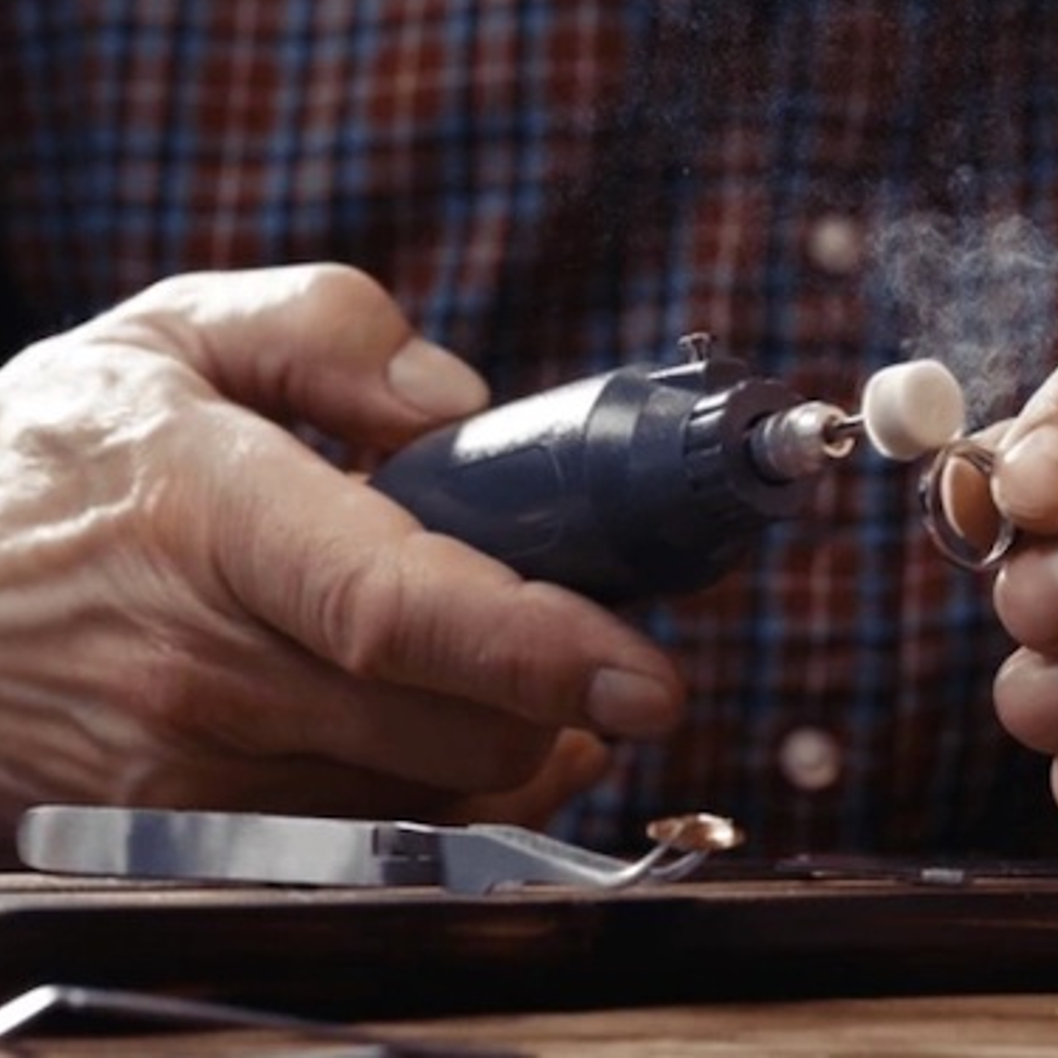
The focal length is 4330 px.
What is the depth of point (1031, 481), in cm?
71.2
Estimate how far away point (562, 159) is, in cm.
102.0
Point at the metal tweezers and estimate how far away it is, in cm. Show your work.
Location: (325, 853)
Edge pixels: (21, 836), (703, 859)
Size in the image = sqrt((703 - 21)^2 + (859 - 836)^2) = 682 px
Actual size: about 10.8 cm
Distance from the camera = focal length * actual size / size in the image = 4330 * 10.8 / 682 = 68.6 cm
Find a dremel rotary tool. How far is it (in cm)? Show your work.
Location: (655, 469)
Edge pixels: (385, 492), (960, 413)
Size in the image = sqrt((960 - 385)^2 + (492 - 413)^2) = 580 px
Actual size: about 10.1 cm
Distance from the camera = focal length * actual size / size in the image = 4330 * 10.1 / 580 = 75.4 cm
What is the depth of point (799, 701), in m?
0.990
